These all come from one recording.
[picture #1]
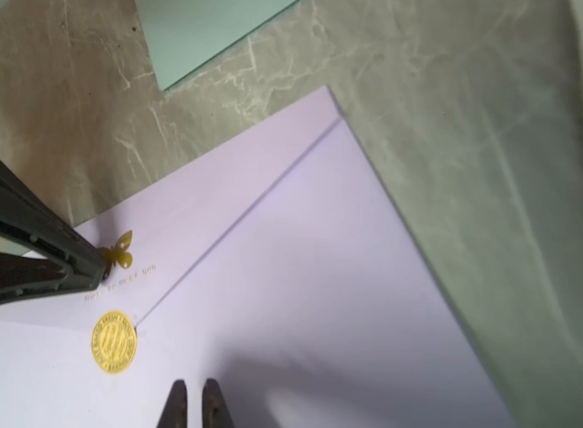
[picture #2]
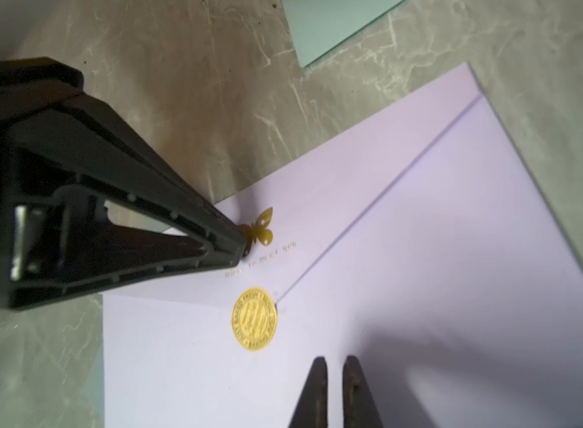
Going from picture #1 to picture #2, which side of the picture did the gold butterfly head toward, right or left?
right

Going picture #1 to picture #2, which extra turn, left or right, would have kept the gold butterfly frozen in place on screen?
right

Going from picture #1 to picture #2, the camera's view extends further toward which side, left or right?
left

